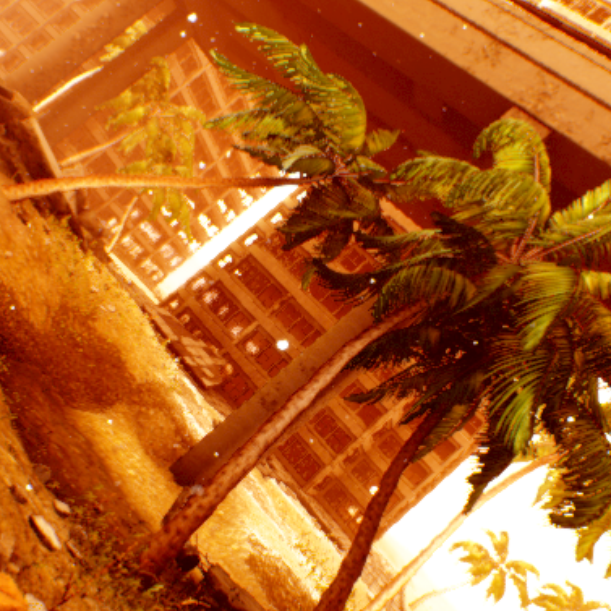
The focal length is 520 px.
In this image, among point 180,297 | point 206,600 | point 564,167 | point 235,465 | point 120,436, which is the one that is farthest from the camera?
point 180,297

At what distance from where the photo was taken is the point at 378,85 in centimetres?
2520

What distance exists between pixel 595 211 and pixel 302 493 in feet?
90.0

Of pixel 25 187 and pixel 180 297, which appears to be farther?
pixel 180 297

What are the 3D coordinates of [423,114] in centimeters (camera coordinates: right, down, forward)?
(514, -812, 2400)

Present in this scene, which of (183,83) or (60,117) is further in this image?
(183,83)

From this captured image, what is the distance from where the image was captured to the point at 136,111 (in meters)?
33.5

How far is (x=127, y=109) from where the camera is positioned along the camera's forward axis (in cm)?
3544

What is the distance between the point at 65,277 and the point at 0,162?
3.93 m

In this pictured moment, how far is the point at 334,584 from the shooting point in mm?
8834

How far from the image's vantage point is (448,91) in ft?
70.1

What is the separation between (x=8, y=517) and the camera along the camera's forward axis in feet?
15.7

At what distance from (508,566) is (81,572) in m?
44.7

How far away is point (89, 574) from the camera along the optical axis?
18.1 ft

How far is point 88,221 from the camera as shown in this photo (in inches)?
943

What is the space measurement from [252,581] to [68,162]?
29.6 metres

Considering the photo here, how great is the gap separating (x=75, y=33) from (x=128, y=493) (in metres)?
27.2

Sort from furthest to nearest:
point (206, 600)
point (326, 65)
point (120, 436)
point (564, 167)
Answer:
point (326, 65) → point (564, 167) → point (120, 436) → point (206, 600)

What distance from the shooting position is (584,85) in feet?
60.1

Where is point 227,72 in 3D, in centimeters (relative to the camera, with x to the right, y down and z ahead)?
(-195, -566, 1372)

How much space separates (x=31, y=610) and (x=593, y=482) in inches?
353

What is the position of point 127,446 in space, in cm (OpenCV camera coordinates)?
(-606, 486, 1703)

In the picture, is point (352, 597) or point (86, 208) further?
point (86, 208)
